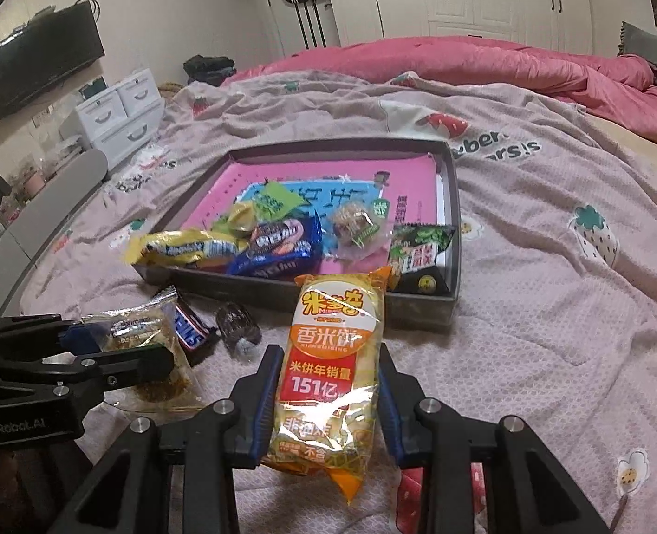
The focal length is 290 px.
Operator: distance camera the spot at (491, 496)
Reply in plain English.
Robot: The distance between the camera and the spot at (491, 496) comes out to 5.0 centimeters.
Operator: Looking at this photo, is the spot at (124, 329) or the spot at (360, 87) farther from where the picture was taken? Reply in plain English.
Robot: From the camera's viewpoint, the farther of the spot at (124, 329) and the spot at (360, 87) is the spot at (360, 87).
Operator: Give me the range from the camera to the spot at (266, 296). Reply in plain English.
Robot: Measured from the camera, the spot at (266, 296) is 19.9 centimeters away.
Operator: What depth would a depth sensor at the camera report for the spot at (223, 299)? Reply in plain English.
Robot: The distance from the camera to the spot at (223, 299) is 22.3 centimeters.
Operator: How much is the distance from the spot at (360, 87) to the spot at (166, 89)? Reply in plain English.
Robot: The direct distance between the spot at (360, 87) and the spot at (166, 89) works out to 152.5 centimeters.
